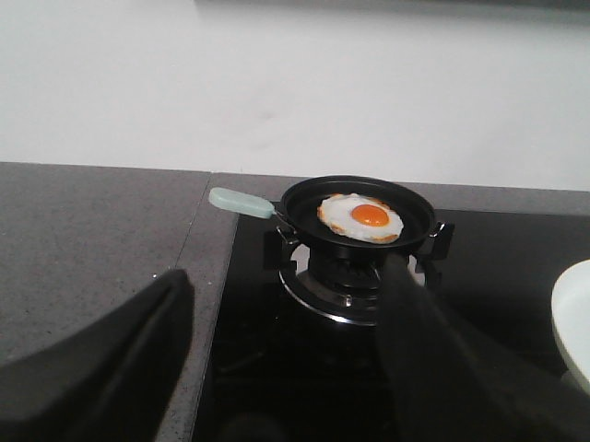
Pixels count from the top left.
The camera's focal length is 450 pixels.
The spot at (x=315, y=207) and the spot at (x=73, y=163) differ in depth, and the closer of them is the spot at (x=315, y=207).
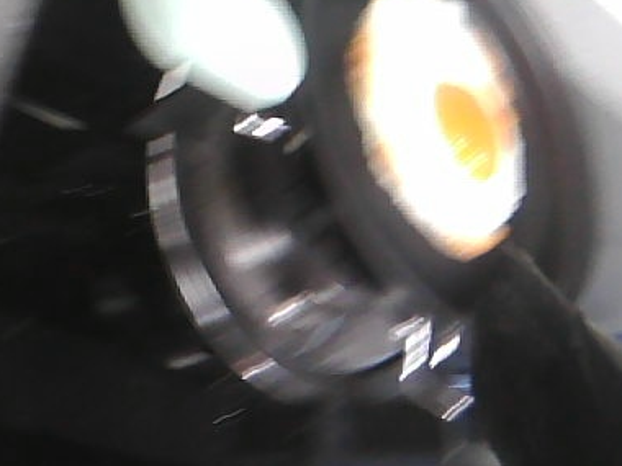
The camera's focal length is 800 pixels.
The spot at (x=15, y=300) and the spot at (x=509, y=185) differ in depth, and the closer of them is the spot at (x=15, y=300).
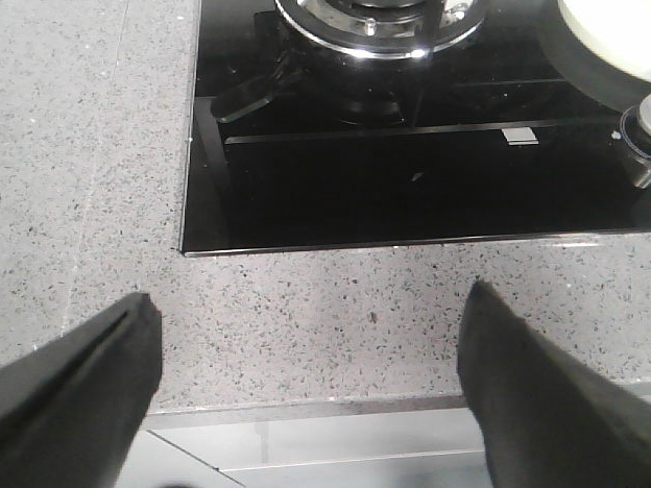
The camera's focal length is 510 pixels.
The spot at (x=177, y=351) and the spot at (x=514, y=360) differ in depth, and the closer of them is the spot at (x=514, y=360).
